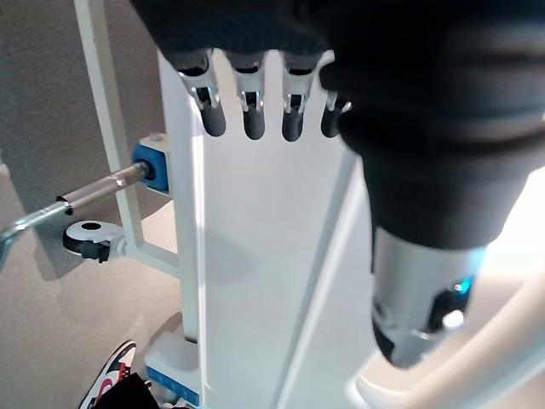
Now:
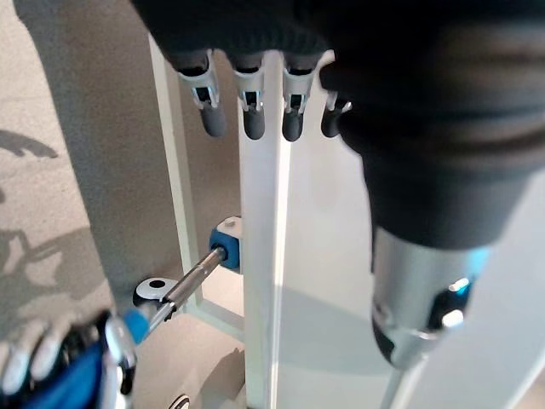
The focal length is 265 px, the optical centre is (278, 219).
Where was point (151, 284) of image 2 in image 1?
[84, 226]
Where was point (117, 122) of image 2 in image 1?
[29, 30]
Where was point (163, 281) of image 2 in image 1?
[99, 224]
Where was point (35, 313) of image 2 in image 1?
out of view
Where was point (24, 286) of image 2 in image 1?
out of view
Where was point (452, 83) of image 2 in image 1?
on the gripper
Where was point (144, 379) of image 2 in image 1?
[84, 326]
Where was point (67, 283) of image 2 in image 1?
out of view
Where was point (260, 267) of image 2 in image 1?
[186, 182]
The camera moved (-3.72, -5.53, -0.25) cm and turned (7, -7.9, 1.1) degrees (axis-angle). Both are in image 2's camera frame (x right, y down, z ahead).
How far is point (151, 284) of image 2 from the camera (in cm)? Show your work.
Match in image 1: (84, 226)
Lens distortion: small
With the camera's turn undone = (84, 226) rotated by (-7, 7.9, -1.1) degrees = (134, 260)
Parallax in y = 260 - 284 = -24 px
Pixels from centre = 260 - 219 = 41 px
Depth = (focal length × move down - pixels from centre × move ahead) / parallax = (265 × (-5.53) - 41 × (-0.25)) / (-24) = (-1465.45 - (-10.25)) / (-24) = -1455.2 / (-24) = 60.6 cm
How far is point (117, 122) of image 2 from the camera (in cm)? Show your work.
Match in image 1: (29, 30)
Lens distortion: too large to triangulate
Depth ≈ 48.9 cm
